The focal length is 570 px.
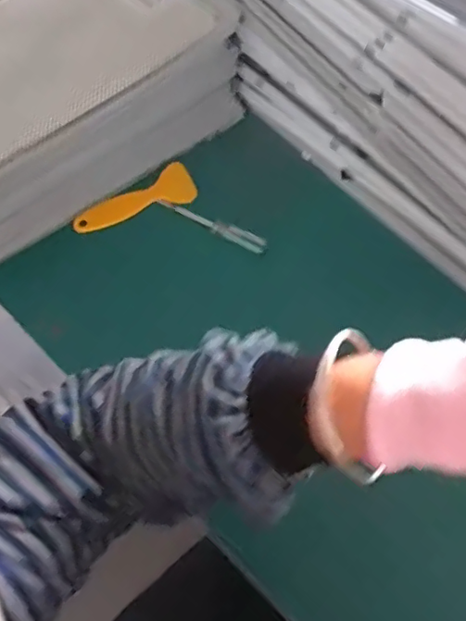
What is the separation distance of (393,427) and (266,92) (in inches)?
18.37

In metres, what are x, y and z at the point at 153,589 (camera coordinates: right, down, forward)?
(-0.083, 0.281, 0.634)

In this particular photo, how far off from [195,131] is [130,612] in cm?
50.1

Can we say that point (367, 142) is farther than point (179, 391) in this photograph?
Yes

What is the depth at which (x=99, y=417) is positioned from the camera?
30.7 cm

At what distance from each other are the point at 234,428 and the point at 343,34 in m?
0.420

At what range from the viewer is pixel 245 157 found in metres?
0.648

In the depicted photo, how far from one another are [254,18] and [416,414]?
455 mm

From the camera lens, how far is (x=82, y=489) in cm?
28.8

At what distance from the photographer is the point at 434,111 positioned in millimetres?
500

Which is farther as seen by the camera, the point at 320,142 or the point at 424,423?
the point at 320,142

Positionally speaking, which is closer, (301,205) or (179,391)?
(179,391)

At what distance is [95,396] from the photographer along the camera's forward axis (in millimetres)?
316

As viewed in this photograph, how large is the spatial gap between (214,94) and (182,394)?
1.350ft

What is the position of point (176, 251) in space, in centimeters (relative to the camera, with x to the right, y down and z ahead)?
(-6.2, -6.6, 62.8)

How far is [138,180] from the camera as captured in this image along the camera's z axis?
61.6 cm

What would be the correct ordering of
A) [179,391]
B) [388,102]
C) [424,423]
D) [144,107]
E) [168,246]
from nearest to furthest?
[424,423], [179,391], [388,102], [144,107], [168,246]

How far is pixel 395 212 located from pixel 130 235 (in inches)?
10.88

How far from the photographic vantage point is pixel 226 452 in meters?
0.261

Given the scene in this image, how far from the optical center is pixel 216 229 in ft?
1.852

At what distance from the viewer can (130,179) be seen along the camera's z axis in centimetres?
60.7

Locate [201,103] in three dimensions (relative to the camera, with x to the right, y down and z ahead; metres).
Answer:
(-0.034, -0.225, 0.596)

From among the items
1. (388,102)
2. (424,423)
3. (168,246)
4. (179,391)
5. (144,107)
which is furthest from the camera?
(168,246)
